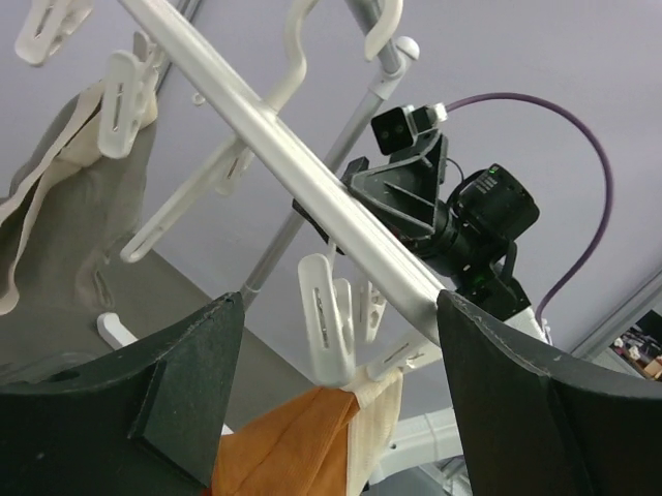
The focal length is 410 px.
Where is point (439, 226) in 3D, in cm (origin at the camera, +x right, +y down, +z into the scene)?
(9.5, -2.0, 37.4)

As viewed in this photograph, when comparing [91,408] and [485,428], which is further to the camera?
[485,428]

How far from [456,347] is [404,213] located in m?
0.201

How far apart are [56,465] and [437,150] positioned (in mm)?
339

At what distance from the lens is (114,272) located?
0.787 metres

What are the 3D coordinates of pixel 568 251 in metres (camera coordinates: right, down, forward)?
(0.425, 0.005, 0.734)

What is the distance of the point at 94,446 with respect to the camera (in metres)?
0.062

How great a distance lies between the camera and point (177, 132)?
35.50 inches

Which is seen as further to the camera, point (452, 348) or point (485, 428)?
point (452, 348)

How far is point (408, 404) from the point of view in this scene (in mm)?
891

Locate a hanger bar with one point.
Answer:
(311,176)

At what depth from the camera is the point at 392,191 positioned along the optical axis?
30.8cm

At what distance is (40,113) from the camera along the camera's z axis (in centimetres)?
71.9

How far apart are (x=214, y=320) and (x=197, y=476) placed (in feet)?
0.133

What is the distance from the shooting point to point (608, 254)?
0.710 metres

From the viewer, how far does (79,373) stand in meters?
0.076

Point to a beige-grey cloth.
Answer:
[62, 217]

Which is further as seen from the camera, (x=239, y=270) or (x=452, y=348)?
(x=239, y=270)

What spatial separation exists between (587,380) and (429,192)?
10.80 inches
